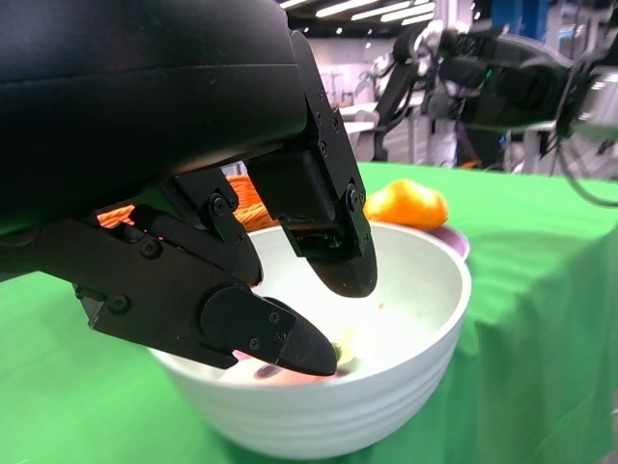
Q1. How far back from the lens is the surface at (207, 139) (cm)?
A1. approximately 6.7 cm

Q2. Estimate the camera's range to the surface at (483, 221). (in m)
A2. approximately 0.540 m

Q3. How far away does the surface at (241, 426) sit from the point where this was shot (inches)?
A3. approximately 6.8 in

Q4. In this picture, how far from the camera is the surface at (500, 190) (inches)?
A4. approximately 26.1 in

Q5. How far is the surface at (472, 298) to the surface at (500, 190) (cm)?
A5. approximately 37.0 cm

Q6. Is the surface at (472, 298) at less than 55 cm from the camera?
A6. yes

